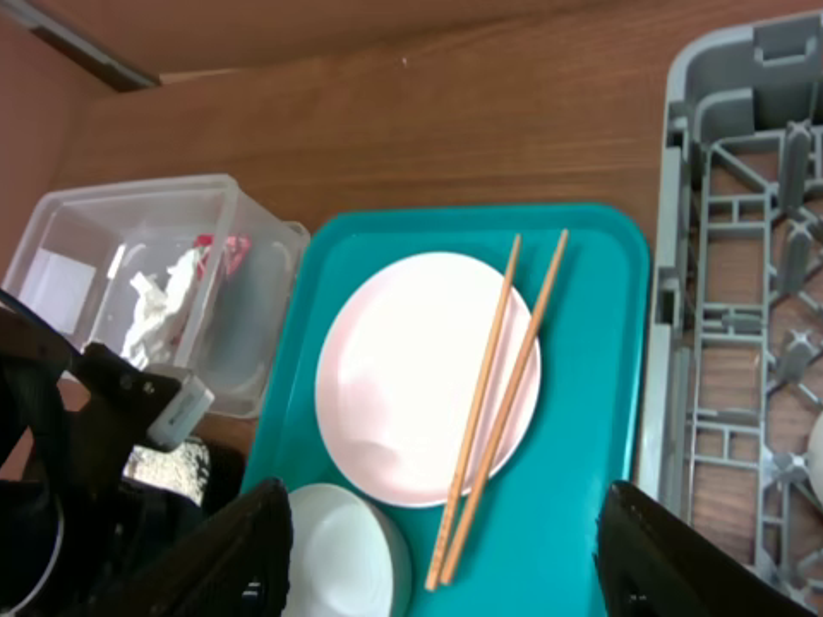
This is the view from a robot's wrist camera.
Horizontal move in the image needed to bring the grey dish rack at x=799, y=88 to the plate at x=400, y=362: left.
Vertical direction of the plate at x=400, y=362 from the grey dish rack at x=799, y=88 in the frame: down
